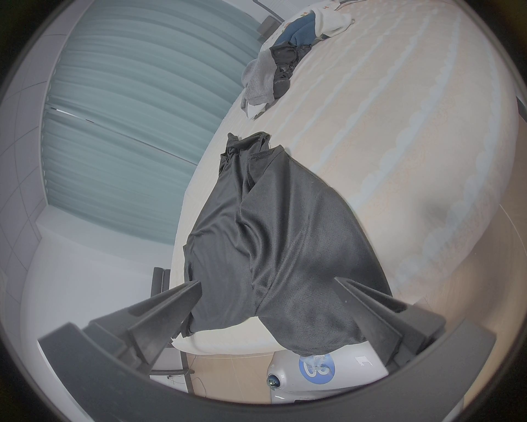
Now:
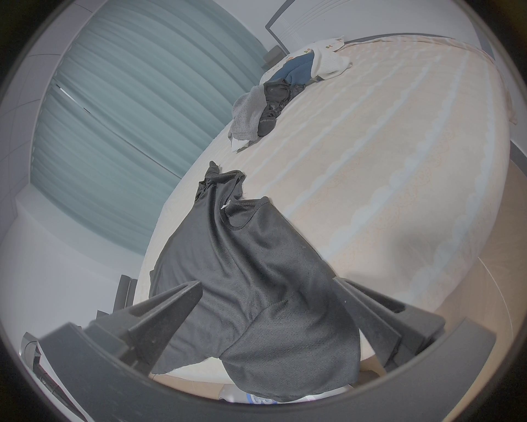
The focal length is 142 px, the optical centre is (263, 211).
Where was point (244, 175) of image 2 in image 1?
[268, 135]
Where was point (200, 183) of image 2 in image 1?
[222, 155]
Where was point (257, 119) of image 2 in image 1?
[271, 81]
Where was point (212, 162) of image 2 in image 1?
[230, 134]
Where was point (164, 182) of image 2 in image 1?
[181, 171]
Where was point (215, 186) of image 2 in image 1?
[238, 155]
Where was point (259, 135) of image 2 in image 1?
[275, 97]
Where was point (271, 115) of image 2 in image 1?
[283, 76]
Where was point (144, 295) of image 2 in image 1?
[179, 278]
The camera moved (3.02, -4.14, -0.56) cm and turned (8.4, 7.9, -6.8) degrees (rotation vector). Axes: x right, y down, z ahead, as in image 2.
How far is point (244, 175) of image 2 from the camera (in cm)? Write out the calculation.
Same point in image 1: (268, 135)
Lens distortion: too large to triangulate
Estimated depth ~ 31.8 cm
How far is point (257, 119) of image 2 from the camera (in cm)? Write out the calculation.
Same point in image 1: (271, 81)
Lens distortion: too large to triangulate
Estimated depth ~ 34.8 cm
